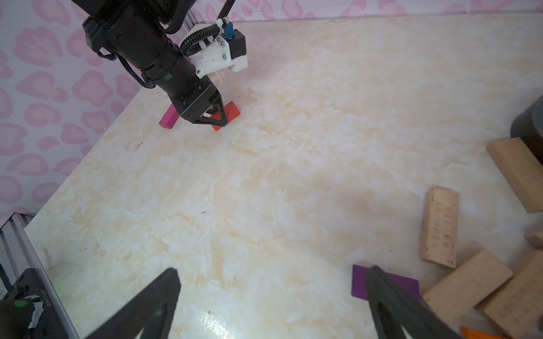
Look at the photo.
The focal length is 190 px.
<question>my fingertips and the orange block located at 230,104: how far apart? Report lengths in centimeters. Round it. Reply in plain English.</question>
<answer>From the end effector fingertips to the orange block located at 230,104 it is 34 centimeters.</answer>
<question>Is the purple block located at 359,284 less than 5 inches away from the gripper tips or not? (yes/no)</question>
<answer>no</answer>
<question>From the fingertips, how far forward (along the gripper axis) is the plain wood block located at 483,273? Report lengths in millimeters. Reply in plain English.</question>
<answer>Projected onto the approach axis, the distance from the fingertips to the plain wood block located at 483,273 comes to 56 millimeters.</answer>
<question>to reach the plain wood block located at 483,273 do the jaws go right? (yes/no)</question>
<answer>yes</answer>
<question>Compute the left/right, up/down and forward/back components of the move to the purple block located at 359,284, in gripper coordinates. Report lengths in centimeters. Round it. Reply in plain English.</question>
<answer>In the end effector's own frame, reaching the purple block located at 359,284 takes a move of 9 centimeters to the right, 10 centimeters down and 7 centimeters forward.</answer>
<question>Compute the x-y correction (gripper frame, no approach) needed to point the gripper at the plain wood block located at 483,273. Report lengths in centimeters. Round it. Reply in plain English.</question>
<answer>The alignment correction needed for the plain wood block located at 483,273 in the gripper's frame is 20 centimeters to the right and 7 centimeters down.</answer>
